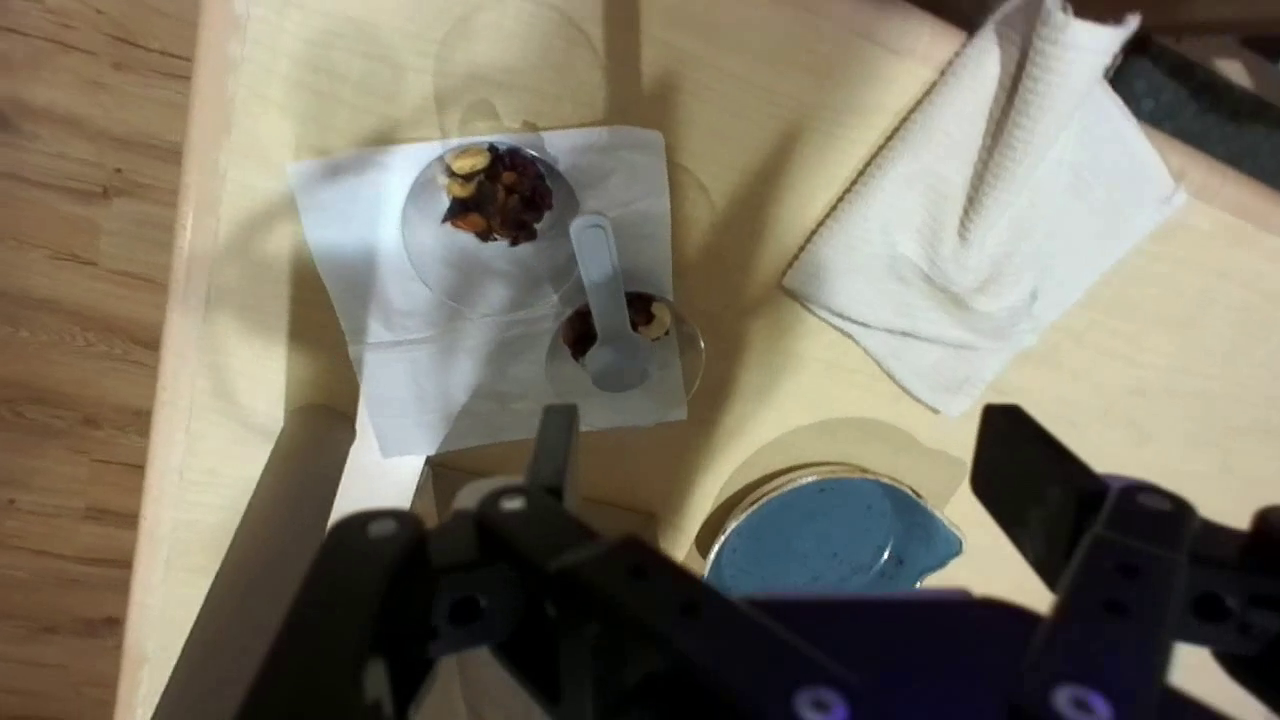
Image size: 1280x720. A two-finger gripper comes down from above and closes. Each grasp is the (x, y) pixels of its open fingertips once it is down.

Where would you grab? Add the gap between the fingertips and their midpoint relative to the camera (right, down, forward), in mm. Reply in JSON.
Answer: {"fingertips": [[547, 312], [663, 283]], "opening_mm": 64, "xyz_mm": [-21, -35, 396]}

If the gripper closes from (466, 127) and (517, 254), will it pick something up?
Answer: Yes

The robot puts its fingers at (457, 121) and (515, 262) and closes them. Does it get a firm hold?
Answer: Yes

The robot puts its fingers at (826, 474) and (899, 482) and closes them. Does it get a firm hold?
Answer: No

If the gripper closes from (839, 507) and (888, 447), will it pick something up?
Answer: Yes

